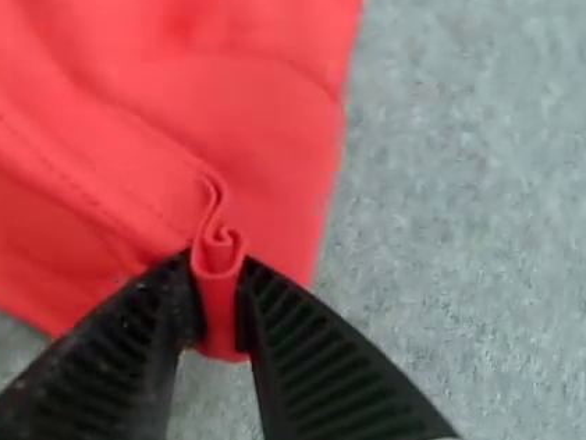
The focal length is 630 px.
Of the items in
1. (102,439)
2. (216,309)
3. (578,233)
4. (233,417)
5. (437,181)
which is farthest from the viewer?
(578,233)

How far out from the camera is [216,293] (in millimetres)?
129

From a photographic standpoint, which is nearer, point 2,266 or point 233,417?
point 2,266

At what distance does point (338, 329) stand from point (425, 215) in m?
0.205

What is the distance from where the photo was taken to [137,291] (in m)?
0.120

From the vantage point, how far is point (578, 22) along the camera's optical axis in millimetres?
368

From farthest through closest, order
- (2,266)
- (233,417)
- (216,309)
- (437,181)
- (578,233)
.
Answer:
1. (578,233)
2. (437,181)
3. (233,417)
4. (2,266)
5. (216,309)

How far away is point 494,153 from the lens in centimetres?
33.4

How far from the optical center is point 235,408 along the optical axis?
0.818 feet

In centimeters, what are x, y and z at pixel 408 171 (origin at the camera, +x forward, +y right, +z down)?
(29.7, 5.4, -2.3)

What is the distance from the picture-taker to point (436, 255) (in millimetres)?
313

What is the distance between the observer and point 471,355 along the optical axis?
1.069ft

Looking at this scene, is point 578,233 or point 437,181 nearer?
point 437,181

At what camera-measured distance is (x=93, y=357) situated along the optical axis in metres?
0.101

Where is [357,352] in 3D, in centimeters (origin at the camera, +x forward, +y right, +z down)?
(10.5, 1.0, 2.2)

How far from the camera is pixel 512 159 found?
0.343 m

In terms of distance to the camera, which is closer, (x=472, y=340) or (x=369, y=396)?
(x=369, y=396)

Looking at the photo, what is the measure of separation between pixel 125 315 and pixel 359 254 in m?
0.181

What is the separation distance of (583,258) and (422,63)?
0.173 m

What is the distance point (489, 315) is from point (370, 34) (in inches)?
6.21

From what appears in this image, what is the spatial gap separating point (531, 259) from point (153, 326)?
289mm

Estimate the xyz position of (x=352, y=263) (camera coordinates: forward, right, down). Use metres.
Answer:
(0.281, 0.026, 0.019)
